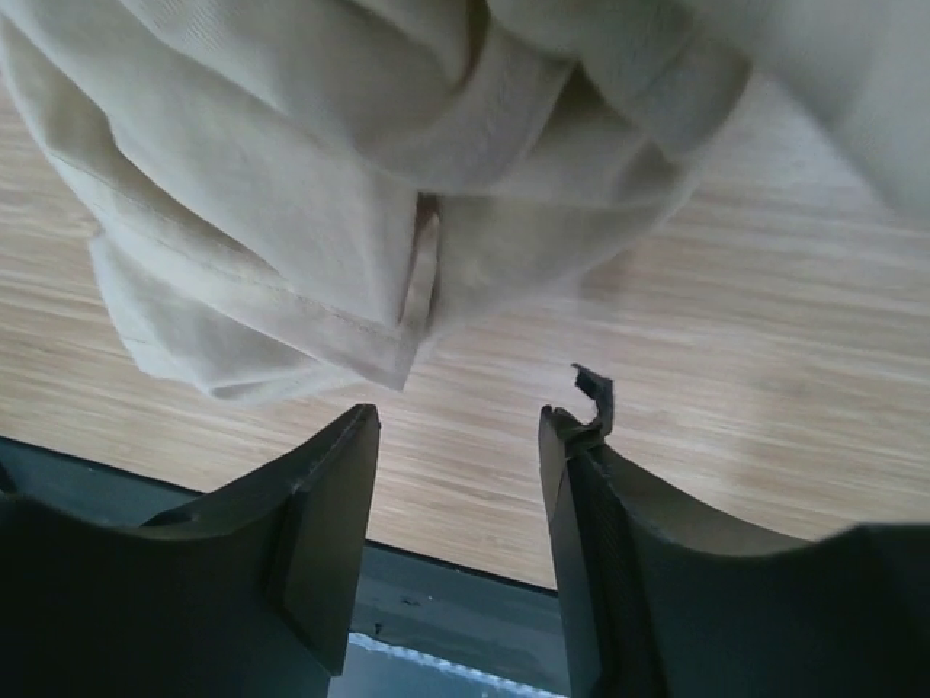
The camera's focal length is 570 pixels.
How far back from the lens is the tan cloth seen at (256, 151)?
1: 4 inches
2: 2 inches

1: 4 inches

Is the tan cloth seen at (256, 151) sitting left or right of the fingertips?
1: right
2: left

2: left

